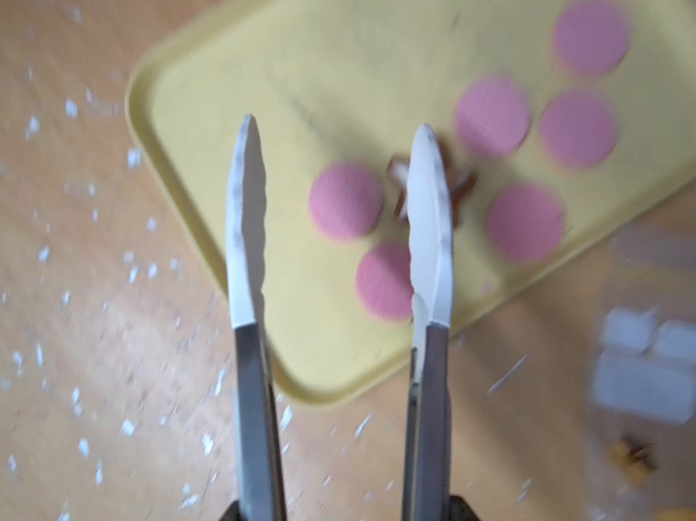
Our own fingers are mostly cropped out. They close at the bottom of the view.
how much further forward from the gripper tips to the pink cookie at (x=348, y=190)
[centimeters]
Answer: 16.1 cm.
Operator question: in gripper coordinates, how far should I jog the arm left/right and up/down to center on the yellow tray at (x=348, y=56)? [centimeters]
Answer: 0.4 cm to the right and 11.2 cm up.
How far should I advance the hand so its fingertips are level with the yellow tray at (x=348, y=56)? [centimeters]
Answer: 19.8 cm.
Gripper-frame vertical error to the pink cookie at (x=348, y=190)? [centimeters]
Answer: 4.6 cm up.
